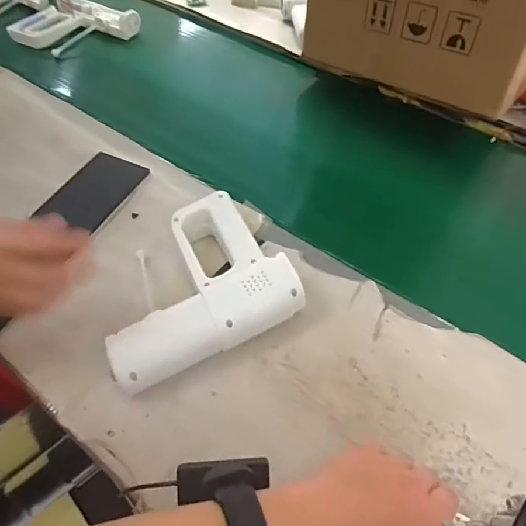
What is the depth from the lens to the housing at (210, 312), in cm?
52.4
